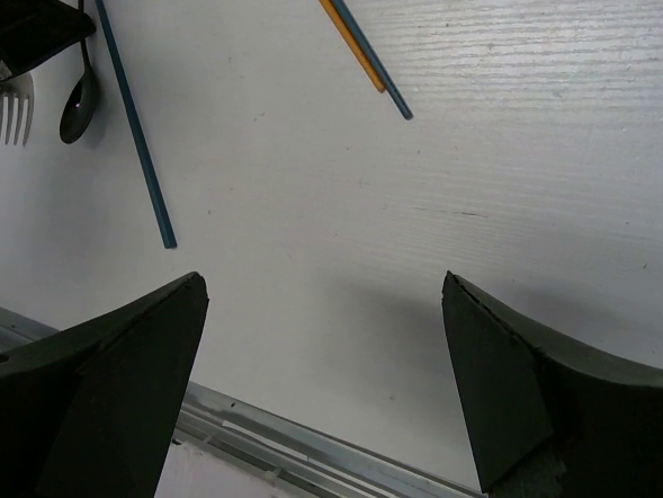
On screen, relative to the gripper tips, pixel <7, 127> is higher.
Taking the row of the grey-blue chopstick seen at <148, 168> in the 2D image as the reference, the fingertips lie below it.
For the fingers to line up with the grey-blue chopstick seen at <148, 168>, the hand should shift 13.3 centimeters to the left.
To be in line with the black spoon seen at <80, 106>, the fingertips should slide 18.0 centimeters to the left.
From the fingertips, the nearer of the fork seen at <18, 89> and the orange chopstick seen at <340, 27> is the orange chopstick.
